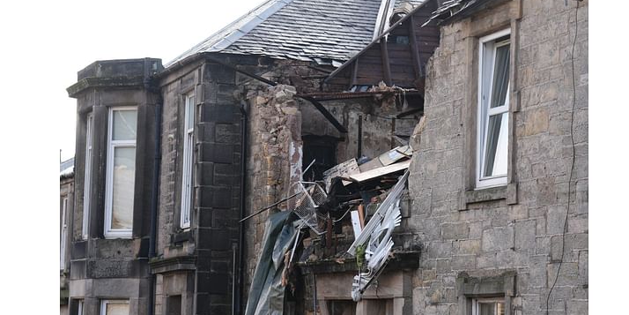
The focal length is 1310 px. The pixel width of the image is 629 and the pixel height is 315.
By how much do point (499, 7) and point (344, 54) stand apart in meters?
8.40

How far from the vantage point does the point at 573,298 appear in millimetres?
12304

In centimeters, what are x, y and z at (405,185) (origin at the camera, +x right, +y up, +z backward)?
(111, -34, -1590)

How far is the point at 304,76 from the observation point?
2152 cm

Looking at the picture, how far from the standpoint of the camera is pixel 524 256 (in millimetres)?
13181

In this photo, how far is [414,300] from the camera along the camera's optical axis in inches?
602

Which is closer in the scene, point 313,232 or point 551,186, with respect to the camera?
point 551,186

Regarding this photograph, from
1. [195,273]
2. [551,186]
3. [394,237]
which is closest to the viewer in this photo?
[551,186]

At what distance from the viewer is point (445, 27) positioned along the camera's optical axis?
15113 mm

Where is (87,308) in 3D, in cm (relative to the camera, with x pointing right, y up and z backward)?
(-412, -274, -2385)

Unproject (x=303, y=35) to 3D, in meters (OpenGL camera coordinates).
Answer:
(-0.19, 2.09, -22.58)

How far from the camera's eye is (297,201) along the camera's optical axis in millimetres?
18956

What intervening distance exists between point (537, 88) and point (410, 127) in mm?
8070

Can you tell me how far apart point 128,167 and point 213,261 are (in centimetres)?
371

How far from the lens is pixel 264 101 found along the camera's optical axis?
20.7m

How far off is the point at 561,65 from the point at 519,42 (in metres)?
0.89

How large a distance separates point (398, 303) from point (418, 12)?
8.09 meters

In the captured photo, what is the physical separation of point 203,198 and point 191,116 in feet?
6.04

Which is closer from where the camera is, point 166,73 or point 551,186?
point 551,186

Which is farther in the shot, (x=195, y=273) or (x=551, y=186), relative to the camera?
(x=195, y=273)

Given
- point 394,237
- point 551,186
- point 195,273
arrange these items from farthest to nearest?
point 195,273, point 394,237, point 551,186

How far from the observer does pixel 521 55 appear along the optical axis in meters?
13.5

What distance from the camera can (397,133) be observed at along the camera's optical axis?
21.1m
